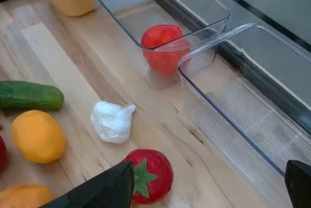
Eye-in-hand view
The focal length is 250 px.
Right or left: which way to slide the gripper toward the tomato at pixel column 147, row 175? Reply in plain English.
With respect to the fingers, the tomato at pixel column 147, row 175 is located on the left.
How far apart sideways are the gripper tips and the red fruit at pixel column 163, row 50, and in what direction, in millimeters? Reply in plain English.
The lateral offset of the red fruit at pixel column 163, row 50 from the gripper fingertips is 43 mm left.
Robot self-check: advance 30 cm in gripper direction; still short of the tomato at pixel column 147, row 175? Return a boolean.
false
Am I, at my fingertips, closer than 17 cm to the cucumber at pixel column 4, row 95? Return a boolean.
false
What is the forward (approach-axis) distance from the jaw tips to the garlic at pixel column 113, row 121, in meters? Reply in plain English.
The approach-axis offset between the TCP and the garlic at pixel column 113, row 121 is 0.215 m.
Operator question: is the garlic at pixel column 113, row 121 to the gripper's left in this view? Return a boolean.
true
